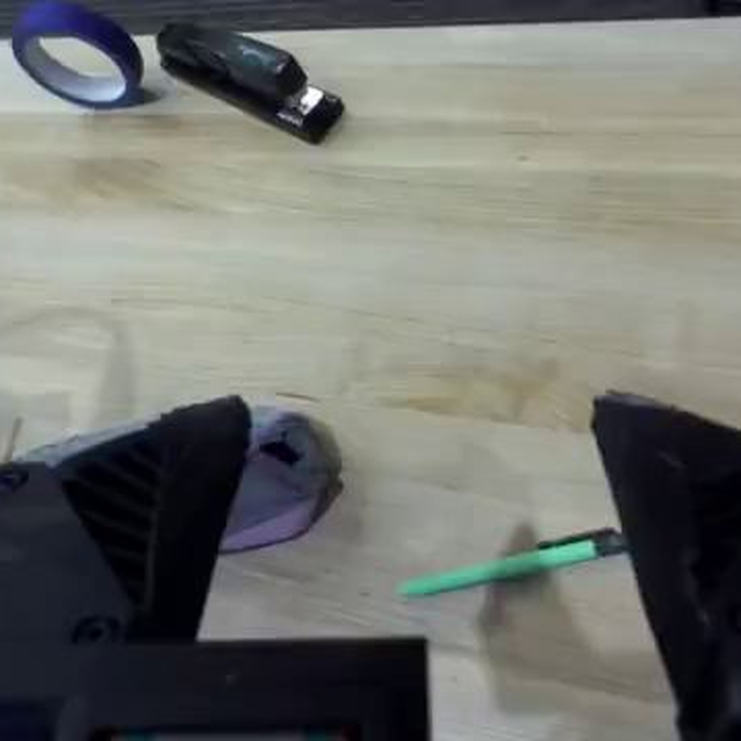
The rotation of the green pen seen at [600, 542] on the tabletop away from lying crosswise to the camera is 9 degrees.
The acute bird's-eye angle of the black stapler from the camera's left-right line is 34 degrees.
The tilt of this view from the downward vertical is 28 degrees.
